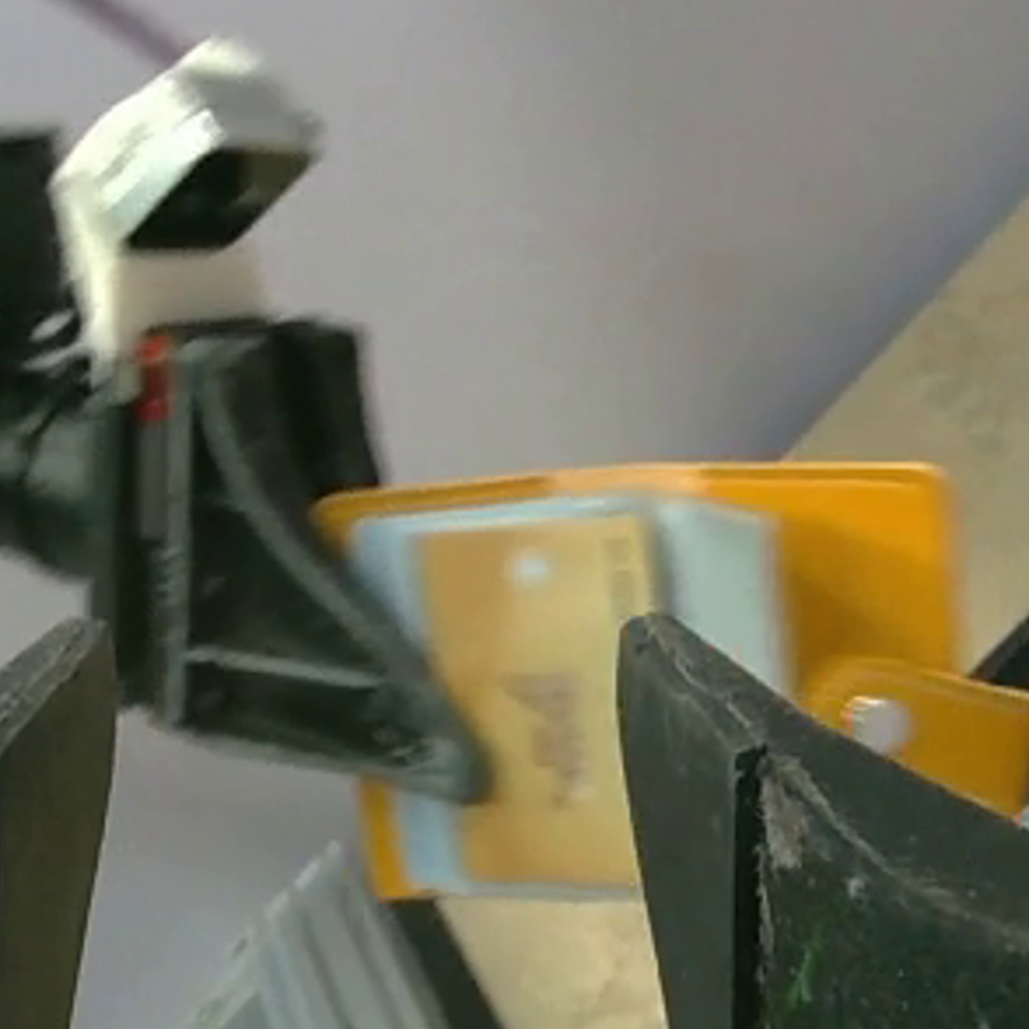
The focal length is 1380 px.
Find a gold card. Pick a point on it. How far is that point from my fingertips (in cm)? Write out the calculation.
Where the fingertips would meet: pixel (362, 640), depth: about 15.0 cm
Gold card: pixel (533, 600), depth: about 31.1 cm
Forward = object depth - fingertip depth = 31.1 - 15.0 = 16.1 cm
Right of the fingertips: about 3.7 cm
Down from the fingertips: about 0.8 cm
Straight-line distance = sqrt(forward^2 + right^2 + down^2) = sqrt(16.1^2 + 3.7^2 + 0.8^2) = 16.5 cm
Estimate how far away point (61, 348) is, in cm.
38.2
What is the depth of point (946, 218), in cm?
80.6
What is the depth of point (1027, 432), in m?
0.667
